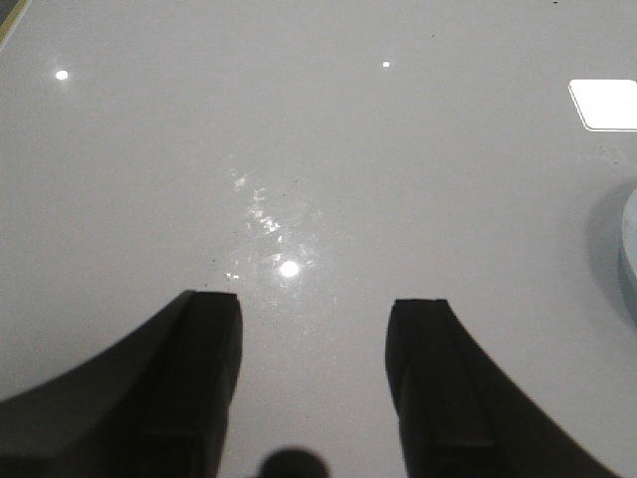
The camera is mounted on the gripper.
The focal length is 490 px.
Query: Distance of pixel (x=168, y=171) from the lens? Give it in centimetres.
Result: 42.7 cm
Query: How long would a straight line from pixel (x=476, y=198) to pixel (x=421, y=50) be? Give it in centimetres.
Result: 20.4 cm
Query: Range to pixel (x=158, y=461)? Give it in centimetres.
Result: 7.6 cm
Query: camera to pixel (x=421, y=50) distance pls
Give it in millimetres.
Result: 528 mm
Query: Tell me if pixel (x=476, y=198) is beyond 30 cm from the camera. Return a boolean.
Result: True
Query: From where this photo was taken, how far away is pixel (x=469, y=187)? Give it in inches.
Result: 16.3 in
